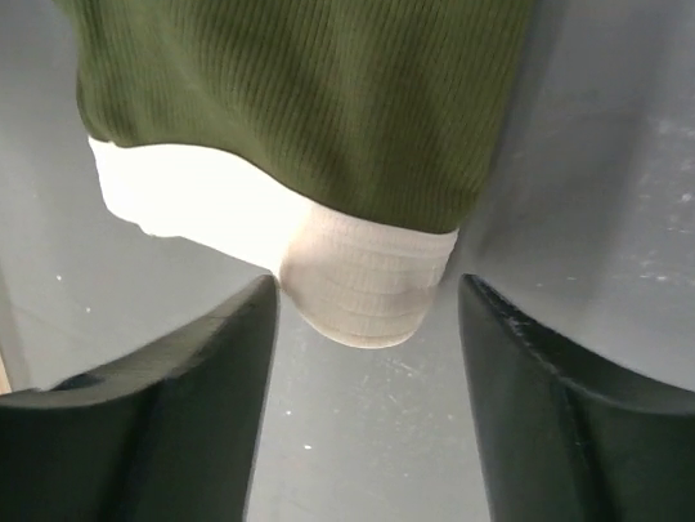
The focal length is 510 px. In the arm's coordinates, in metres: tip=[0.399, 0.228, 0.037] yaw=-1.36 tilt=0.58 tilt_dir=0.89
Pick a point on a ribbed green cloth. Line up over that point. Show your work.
Ribbed green cloth: pixel (333, 44)
Where the gripper would land: (368, 285)
Offset right in the image ≈ -0.009 m
Offset up in the image ≈ 0.067 m
Image right, in the arm's axes = (cos(yaw), sin(yaw)) = (cos(-1.36), sin(-1.36)) = (0.209, -0.978)
Image up, in the arm's axes = (-sin(yaw), cos(yaw)) = (0.978, 0.209)
Move = offset right · image right + offset up · image up = -0.009 · (0.209, -0.978) + 0.067 · (0.978, 0.209) = (0.064, 0.023) m
Target = tip + move = (0.399, 0.228) + (0.064, 0.023) = (0.463, 0.251) m
Length of the move = √(0.064² + 0.023²) = 0.068 m
Lined up before moving (within 0.02 m)? 0.068 ≥ 0.02, so no
